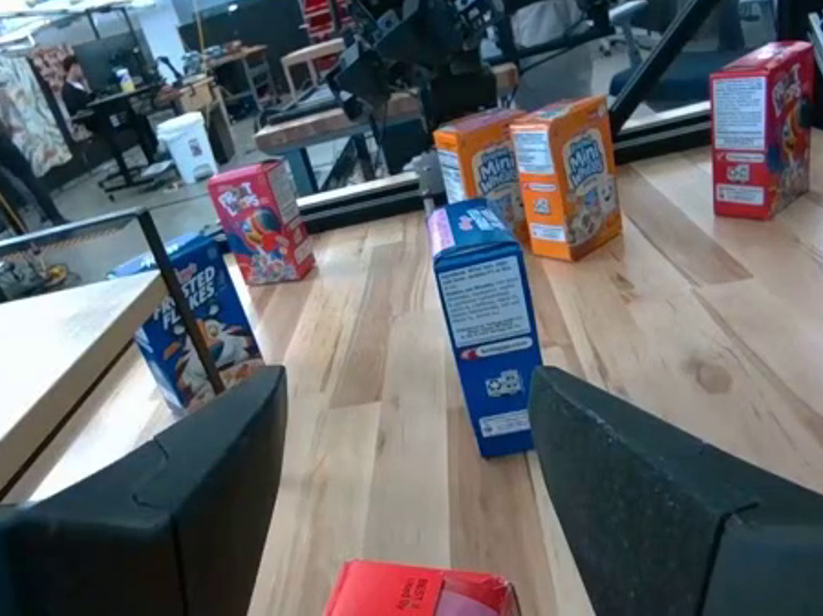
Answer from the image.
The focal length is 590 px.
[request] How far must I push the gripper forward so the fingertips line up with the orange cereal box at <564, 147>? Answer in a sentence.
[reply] The orange cereal box at <564, 147> is 38.5cm ahead.
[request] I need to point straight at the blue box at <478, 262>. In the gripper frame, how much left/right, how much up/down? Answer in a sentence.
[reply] Move the gripper 4.3cm right and 2.5cm down.
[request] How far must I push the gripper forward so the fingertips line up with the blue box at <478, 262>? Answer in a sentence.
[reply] The blue box at <478, 262> is 16.7cm ahead.
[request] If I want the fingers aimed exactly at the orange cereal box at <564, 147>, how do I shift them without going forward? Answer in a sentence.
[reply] That's 14.9cm right and 0.3cm up.
